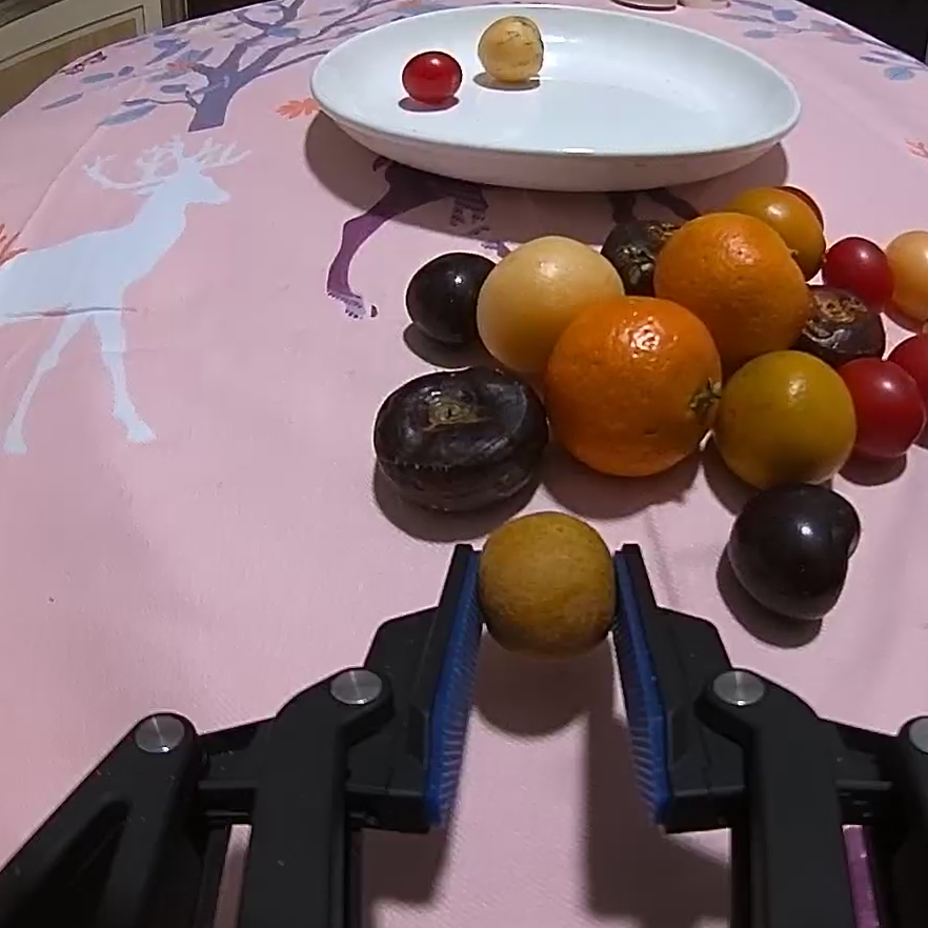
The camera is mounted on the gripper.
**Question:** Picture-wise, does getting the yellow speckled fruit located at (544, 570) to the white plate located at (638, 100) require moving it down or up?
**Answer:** up

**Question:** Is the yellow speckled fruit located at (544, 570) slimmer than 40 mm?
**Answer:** yes

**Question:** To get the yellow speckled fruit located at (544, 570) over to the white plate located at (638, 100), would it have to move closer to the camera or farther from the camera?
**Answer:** farther

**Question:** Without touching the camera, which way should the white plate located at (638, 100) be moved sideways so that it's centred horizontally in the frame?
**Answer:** left

